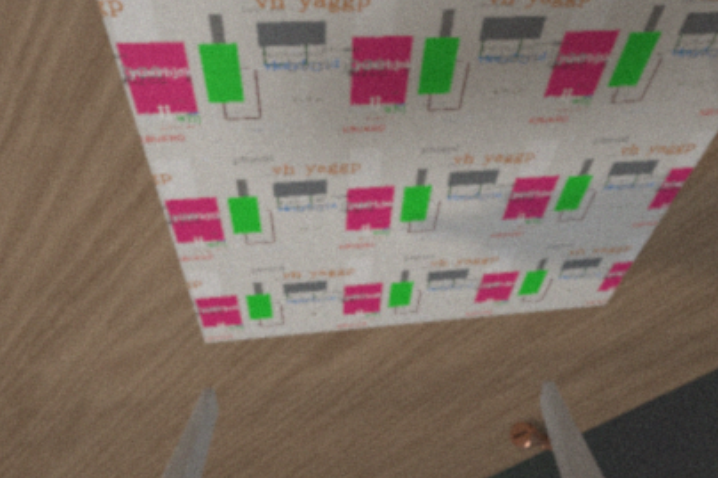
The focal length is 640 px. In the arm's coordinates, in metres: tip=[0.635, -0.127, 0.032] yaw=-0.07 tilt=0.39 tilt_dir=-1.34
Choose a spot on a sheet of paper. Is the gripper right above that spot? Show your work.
Sheet of paper: pixel (432, 89)
Spot straight below the gripper: (340, 135)
Gap right in the image ≈ 0.031 m
Gap up in the image ≈ 0.016 m
Image right, in the arm's axes = (cos(yaw), sin(yaw)) = (cos(-0.07), sin(-0.07)) = (0.998, -0.070)
Image up, in the arm's axes = (-sin(yaw), cos(yaw)) = (0.070, 0.998)
Move = gap right × image right + gap up × image up = 0.031 × (0.998, -0.070) + 0.016 × (0.070, 0.998) = (0.032, 0.014) m
Goal = tip + move = (0.635, -0.127) + (0.032, 0.014) = (0.667, -0.113) m
Length of the move = √(0.032² + 0.014²) = 0.035 m
Lined up (within 0.02 m)? 0.035 ≥ 0.02, so no
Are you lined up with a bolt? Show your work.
Bolt: pixel (528, 438)
Spot straight below the gripper: (340, 135)
Gap right in the image ≈ 0.116 m
Gap up in the image ≈ -0.302 m
Image right, in the arm's axes = (cos(yaw), sin(yaw)) = (cos(-0.07), sin(-0.07)) = (0.998, -0.070)
Image up, in the arm's axes = (-sin(yaw), cos(yaw)) = (0.070, 0.998)
Move = gap right × image right + gap up × image up = 0.116 × (0.998, -0.070) + (-0.302) × (0.070, 0.998) = (0.095, -0.310) m
Goal = tip + move = (0.635, -0.127) + (0.095, -0.310) = (0.730, -0.437) m
Length of the move = √(0.095² + (-0.310)²) = 0.324 m
Lined up (within 0.02 m)? 0.324 ≥ 0.02, so no
